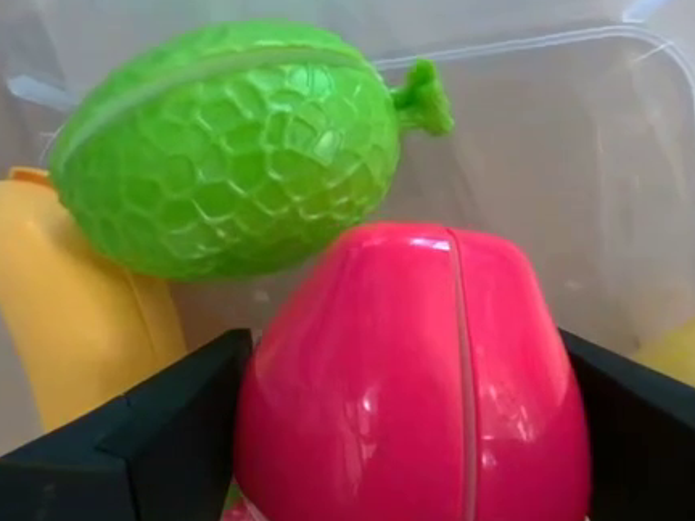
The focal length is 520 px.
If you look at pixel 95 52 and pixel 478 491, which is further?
pixel 95 52

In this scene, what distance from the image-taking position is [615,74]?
0.129m

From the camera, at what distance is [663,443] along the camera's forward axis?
67 mm

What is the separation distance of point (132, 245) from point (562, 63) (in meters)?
0.110

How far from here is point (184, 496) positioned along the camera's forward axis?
0.239 ft

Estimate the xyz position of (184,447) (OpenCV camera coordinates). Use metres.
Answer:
(-0.023, 0.026, 0.073)

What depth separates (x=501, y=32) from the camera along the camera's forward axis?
0.131 m

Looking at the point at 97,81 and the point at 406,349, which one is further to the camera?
the point at 97,81

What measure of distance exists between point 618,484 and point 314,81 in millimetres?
80

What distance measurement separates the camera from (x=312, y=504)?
0.234 feet

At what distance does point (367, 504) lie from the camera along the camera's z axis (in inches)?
2.72

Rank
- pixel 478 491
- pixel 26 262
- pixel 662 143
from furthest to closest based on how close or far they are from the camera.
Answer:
pixel 662 143 > pixel 26 262 > pixel 478 491

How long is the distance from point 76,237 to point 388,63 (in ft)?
0.279

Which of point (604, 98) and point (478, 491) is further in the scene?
point (604, 98)

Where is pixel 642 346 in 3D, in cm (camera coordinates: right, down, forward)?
(7.7, 2.2, 13.4)

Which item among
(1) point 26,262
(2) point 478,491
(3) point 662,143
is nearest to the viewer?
(2) point 478,491

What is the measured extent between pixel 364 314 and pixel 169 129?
47mm

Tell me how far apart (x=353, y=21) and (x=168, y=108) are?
67mm

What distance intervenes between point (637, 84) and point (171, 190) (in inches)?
4.48

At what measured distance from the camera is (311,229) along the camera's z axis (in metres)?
0.097

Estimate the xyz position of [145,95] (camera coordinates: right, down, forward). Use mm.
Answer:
(-35, -28, 90)

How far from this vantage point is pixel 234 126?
8.8 cm

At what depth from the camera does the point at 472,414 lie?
7.0 cm
